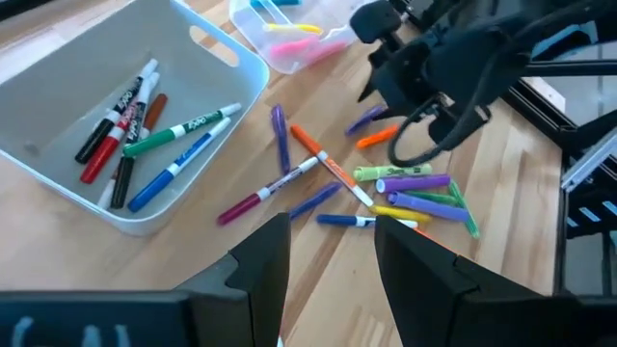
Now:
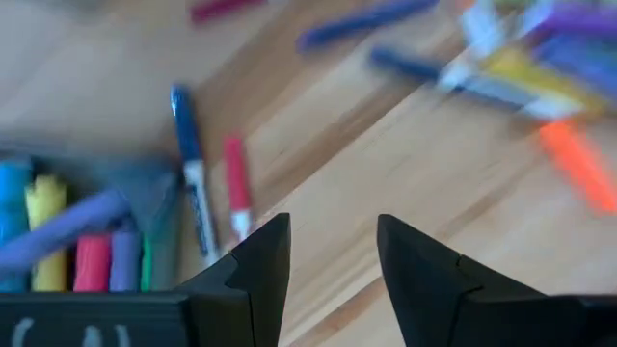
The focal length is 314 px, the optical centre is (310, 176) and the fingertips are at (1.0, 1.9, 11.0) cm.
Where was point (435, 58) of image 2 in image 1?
[348, 214]
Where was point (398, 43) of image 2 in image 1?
[328, 212]
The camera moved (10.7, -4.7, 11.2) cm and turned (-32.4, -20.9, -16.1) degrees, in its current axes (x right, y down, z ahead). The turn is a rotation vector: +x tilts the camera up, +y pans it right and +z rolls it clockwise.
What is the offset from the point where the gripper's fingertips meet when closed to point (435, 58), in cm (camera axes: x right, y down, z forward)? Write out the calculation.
In image 1: (348, 214)
Lens distortion: small
Corrected for the turn = (348, 214) rotated by (32.4, 20.9, 16.1) degrees = (501, 51)
Disparity in x = 501 - 435 = 66 px
Pixels from centre = 501 - 310 = 191 px
Depth = (focal length · move right - pixels from centre · move ahead) / disparity = (314 · 10.7 - 191 · 11.2) / 66 = (3359.8 - 2139.2) / 66 = 1220.6 / 66 = 18.5 cm
Right of the camera ≈ 7.4 cm
Down from the camera ≈ -7.1 cm
From the fingertips = (right, down, depth) - fingertips = (7.4, -7.1, 18.5) - (1.0, 1.9, 11.0) = (6.4, -9.0, 7.5) cm
Would closing now pinch that exact spot? no
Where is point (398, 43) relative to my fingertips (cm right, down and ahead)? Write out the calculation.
In image 1: (328, 212)
Lens distortion: small
Corrected for the turn = (328, 212) rotated by (32.4, 20.9, 16.1) degrees = (477, 42)
Disparity in x = 477 - 398 = 79 px
Pixels from centre = 477 - 310 = 167 px
Depth = (focal length · move right - pixels from centre · move ahead) / disparity = (314 · 10.7 - 167 · 11.2) / 79 = (3359.8 - 1870.4) / 79 = 1489.4 / 79 = 18.9 cm
Right of the camera = (x - centre x) · depth / focal length = (398 - 310) · 18.9 / 314 = 5.3 cm
Down from the camera = (y - centre y) · depth / focal length = (43 - 176) · 18.9 / 314 = -8.0 cm
From the fingertips = (right, down, depth) - fingertips = (5.3, -8.0, 18.9) - (1.0, 1.9, 11.0) = (4.3, -9.9, 7.9) cm
Would closing now pinch that exact spot? no
